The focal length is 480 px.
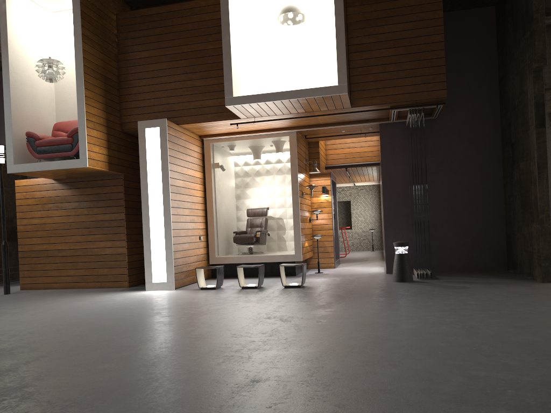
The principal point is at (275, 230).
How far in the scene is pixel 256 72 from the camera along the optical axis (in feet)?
31.1

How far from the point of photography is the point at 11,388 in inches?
128

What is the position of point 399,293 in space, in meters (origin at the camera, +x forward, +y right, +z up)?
(6.77, 1.76, -0.90)

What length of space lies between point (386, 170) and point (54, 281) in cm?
706

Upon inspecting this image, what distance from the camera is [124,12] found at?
9234mm

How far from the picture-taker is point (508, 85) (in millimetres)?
8449

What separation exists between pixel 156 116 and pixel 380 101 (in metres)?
4.18

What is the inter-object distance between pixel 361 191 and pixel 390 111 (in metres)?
10.6

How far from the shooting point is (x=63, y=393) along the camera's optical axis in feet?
10.1

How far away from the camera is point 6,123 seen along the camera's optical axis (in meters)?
8.48

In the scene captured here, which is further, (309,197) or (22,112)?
(309,197)

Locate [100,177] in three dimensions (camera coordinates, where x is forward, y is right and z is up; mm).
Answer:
(9388, -3450, 1036)

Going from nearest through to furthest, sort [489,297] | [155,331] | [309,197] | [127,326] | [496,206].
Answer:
1. [155,331]
2. [127,326]
3. [489,297]
4. [496,206]
5. [309,197]

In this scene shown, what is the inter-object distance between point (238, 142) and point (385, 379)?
26.1 feet

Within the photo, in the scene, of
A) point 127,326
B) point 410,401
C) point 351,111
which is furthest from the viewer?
point 351,111

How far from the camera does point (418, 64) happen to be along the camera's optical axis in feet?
26.5

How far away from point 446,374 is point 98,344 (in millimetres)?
3091

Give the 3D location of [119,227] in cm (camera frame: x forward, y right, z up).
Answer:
(931, -305, 5)

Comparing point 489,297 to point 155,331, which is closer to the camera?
point 155,331

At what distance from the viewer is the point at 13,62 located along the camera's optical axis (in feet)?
28.1

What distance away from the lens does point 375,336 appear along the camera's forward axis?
4.25m

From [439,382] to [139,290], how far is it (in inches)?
266
